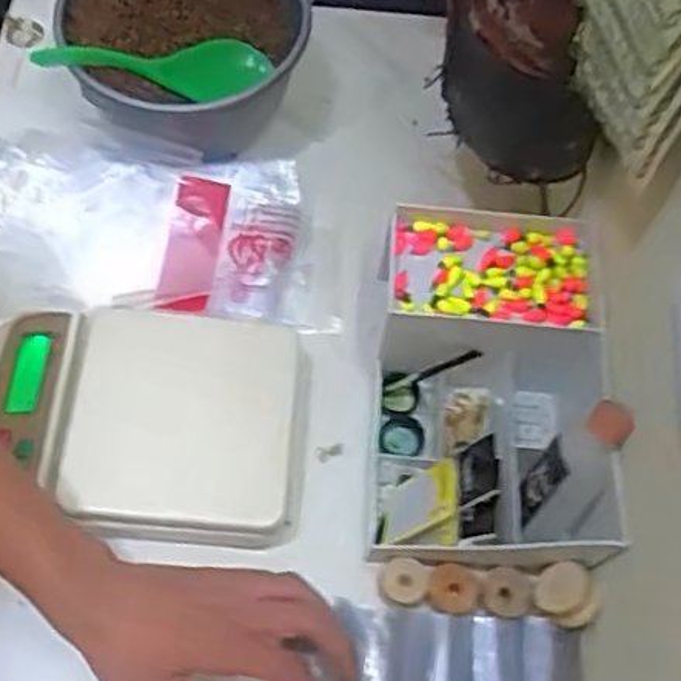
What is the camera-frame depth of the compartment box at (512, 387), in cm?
59.8
